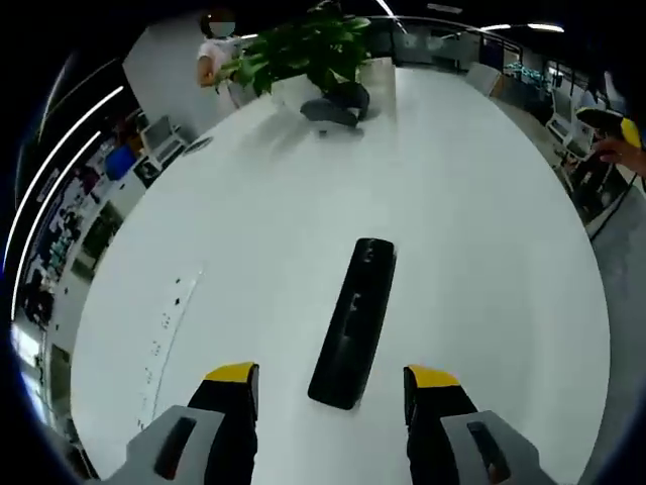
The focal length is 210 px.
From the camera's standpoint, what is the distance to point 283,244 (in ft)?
0.791

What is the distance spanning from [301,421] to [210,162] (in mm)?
567

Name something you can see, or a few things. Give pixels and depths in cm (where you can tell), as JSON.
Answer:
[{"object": "worktop", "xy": [485, 263], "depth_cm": 18.2}, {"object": "remote", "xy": [352, 321], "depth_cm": 17.0}, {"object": "potted plant", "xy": [308, 51]}]

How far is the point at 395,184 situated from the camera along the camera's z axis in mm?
263

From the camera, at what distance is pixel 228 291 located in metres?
0.220

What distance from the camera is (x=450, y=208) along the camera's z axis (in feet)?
0.741

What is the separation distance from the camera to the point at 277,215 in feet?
0.883

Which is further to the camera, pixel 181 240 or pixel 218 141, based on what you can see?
pixel 218 141

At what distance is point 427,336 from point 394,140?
0.323m

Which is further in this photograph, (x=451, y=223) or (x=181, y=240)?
(x=181, y=240)

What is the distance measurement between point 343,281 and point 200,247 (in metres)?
0.222

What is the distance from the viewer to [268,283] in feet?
0.709

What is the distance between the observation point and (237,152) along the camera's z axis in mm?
424

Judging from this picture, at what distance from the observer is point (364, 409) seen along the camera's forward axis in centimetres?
13.8

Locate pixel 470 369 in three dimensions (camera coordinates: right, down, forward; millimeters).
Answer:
(115, 92, 135)

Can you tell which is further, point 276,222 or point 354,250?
point 276,222

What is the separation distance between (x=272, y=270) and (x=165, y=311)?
180mm

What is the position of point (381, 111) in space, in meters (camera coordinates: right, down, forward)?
(0.113, -0.354, 0.413)
